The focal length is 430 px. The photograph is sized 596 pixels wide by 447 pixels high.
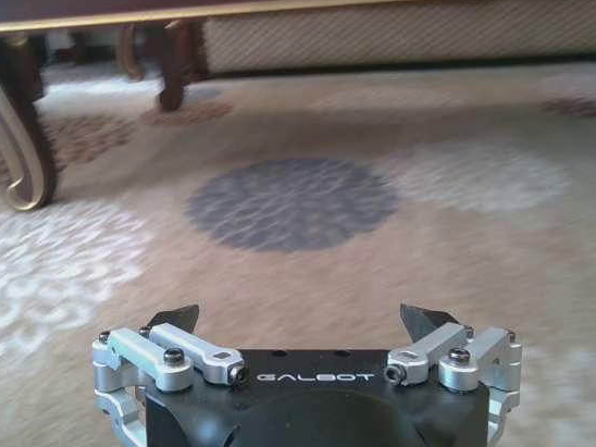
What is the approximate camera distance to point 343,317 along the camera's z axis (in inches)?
18.98

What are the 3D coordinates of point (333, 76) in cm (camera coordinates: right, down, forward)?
(14.0, -58.8, 169.6)

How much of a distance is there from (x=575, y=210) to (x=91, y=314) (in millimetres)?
700

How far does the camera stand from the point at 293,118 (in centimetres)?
120.4

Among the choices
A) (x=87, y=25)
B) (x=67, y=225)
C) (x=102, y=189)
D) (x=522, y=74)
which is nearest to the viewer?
(x=87, y=25)

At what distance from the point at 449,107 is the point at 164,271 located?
37.60 inches

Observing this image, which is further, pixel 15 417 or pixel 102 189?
pixel 102 189

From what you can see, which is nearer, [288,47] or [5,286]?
[5,286]

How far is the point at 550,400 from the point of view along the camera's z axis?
1.233 feet

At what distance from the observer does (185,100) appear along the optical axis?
58.79 inches

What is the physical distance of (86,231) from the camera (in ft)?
2.273

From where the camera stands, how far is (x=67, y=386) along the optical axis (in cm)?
41.2

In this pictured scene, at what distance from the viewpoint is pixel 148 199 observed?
30.83 inches

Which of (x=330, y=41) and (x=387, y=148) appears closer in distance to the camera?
(x=387, y=148)

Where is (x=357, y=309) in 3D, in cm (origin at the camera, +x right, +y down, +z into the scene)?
(6.7, 9.8, 49.2)

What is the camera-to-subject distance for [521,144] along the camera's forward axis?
914 mm

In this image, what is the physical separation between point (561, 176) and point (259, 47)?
1.240m

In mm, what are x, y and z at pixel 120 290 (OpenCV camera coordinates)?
(-231, 88, 544)

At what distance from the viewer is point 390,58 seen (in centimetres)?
163.6

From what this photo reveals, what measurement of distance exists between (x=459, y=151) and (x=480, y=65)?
0.991 metres

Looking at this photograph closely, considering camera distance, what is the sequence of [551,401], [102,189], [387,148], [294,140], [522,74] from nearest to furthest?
1. [551,401]
2. [102,189]
3. [387,148]
4. [294,140]
5. [522,74]

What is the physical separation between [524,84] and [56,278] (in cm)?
144.6

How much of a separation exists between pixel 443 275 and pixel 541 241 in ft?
0.539
